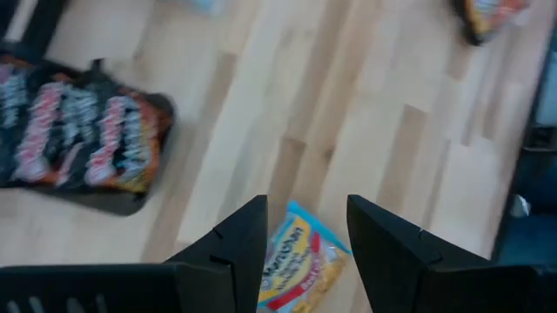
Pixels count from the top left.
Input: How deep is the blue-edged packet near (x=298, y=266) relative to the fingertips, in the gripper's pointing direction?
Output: The along-axis distance from the fingertips to the blue-edged packet near (x=298, y=266) works out to 19.8 centimetres.
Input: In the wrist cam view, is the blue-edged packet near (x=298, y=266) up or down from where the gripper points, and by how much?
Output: In the gripper's frame, the blue-edged packet near (x=298, y=266) sits relative to its pointing line, up or down, at 19.8 centimetres down.
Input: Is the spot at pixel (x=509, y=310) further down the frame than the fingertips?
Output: Yes.
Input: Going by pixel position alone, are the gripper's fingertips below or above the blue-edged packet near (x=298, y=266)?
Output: In the image, the gripper's fingertips are above the blue-edged packet near (x=298, y=266).
